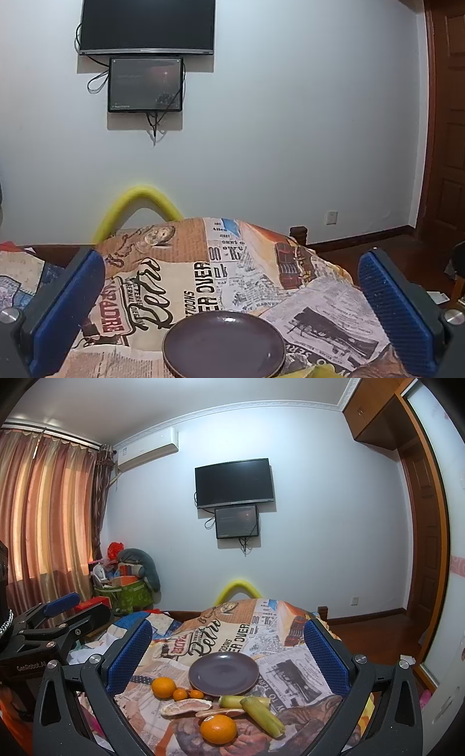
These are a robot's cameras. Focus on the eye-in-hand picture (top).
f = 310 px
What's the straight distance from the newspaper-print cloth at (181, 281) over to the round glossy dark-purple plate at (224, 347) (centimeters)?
25.8 cm
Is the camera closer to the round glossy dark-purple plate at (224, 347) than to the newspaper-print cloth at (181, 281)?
yes
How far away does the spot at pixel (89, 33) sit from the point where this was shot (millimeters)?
1319 mm
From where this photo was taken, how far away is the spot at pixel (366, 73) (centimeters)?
189.5 cm
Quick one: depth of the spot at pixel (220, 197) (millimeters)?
1811 mm
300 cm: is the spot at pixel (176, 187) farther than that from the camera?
no
